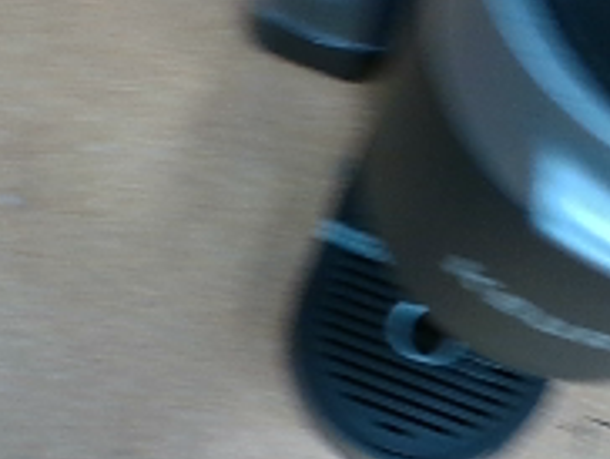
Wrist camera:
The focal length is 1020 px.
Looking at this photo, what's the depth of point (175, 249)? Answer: About 0.47 m.
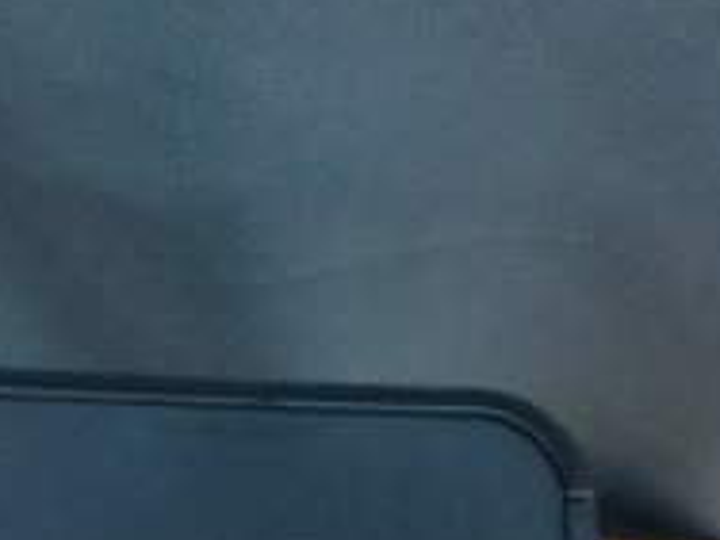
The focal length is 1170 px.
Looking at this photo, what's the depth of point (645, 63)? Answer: About 0.28 m.
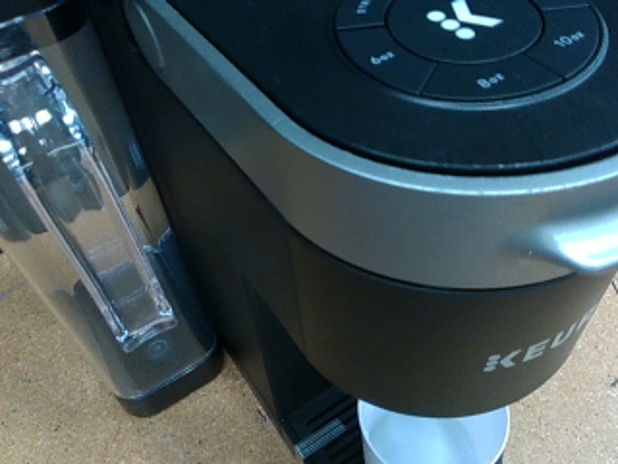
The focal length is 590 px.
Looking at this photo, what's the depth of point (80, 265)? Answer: About 0.23 m.
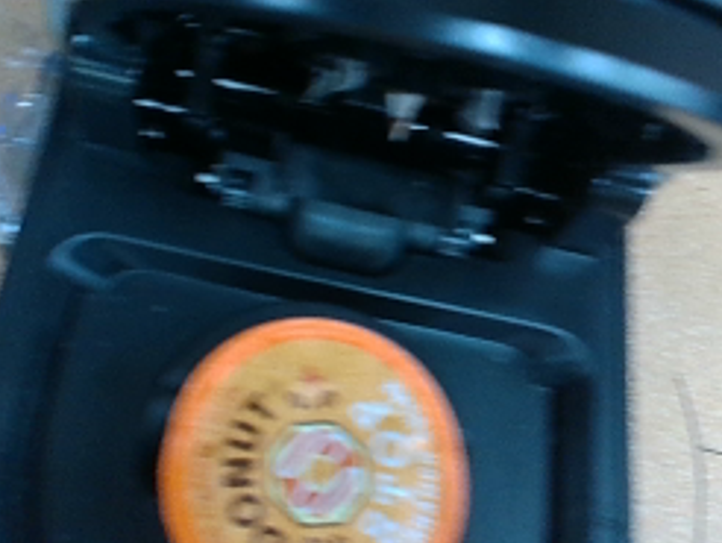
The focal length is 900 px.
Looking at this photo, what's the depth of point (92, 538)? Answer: About 0.15 m.
